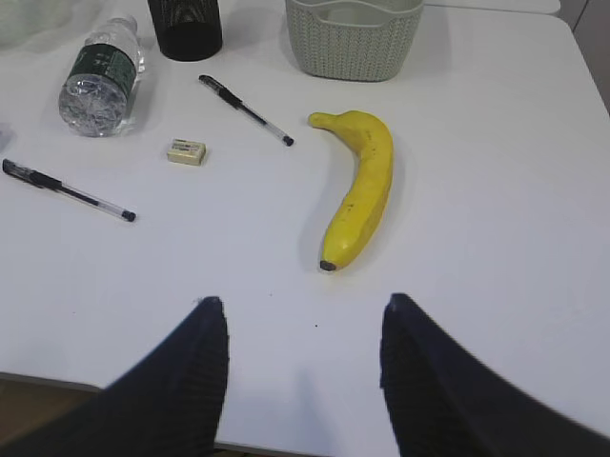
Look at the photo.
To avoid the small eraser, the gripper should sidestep right.
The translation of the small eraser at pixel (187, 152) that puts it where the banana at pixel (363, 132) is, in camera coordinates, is 17.0cm to the right, 1.8cm up and 1.2cm back.
